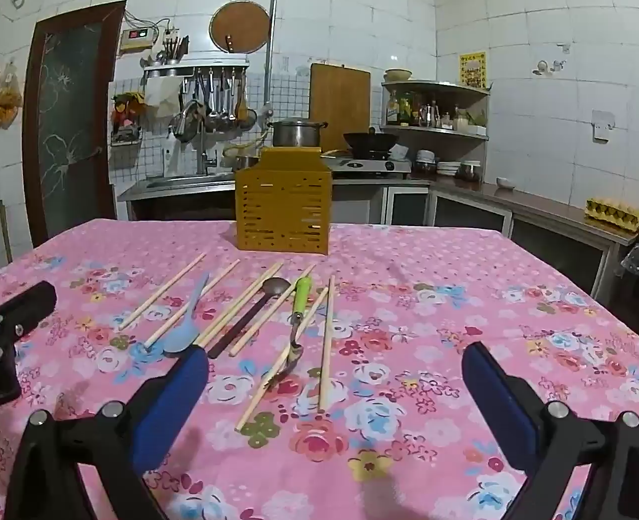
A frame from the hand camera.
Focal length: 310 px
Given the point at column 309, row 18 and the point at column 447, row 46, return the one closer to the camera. point at column 309, row 18
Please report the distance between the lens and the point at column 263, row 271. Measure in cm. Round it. 41
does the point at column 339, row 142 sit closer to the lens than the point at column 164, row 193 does nope
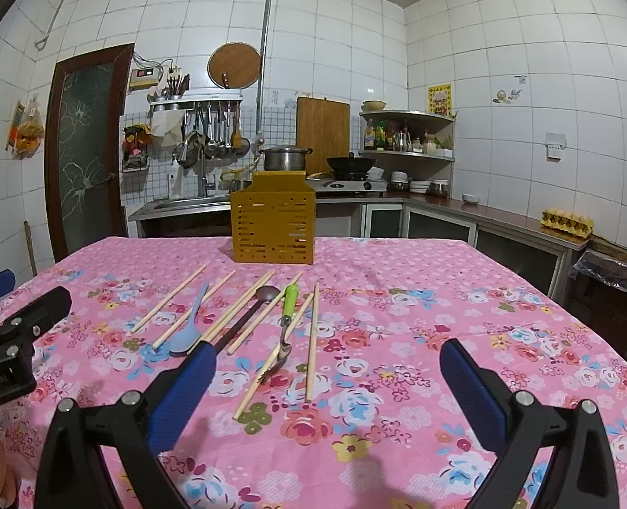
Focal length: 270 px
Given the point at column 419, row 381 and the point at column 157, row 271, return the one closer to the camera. point at column 419, row 381
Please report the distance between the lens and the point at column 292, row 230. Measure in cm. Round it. 48
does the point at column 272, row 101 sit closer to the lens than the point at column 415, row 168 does yep
